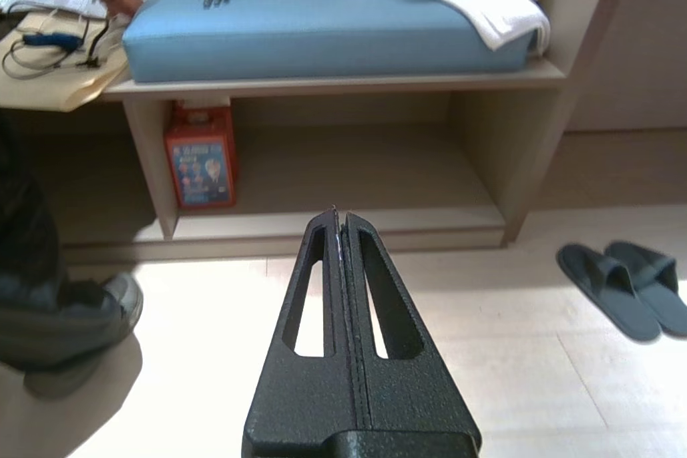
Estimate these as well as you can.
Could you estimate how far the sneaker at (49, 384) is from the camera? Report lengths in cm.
around 78.6 centimetres

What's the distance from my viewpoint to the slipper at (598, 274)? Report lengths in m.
around 0.957 metres

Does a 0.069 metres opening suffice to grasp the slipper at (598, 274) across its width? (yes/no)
no

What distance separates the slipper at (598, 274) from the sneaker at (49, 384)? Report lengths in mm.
around 1145 millimetres

